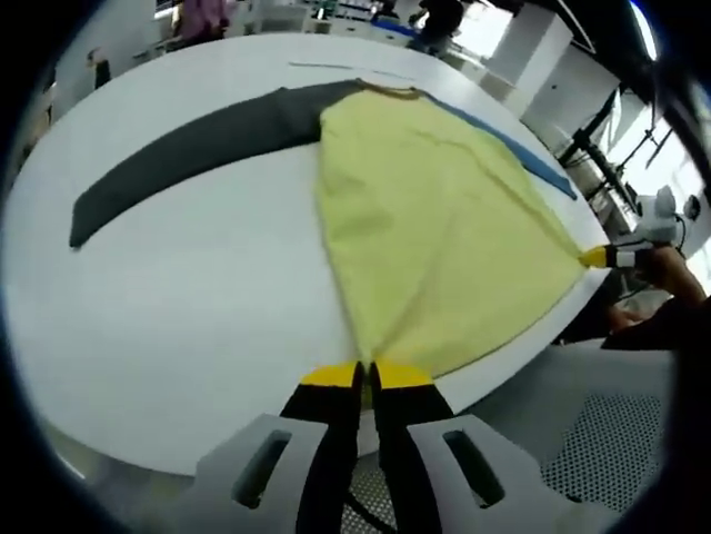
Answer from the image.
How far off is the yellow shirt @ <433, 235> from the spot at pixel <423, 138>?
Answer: Roughly 151mm.
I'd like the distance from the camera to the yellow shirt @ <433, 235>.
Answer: Roughly 178mm.
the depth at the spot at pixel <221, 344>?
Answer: Roughly 110mm.
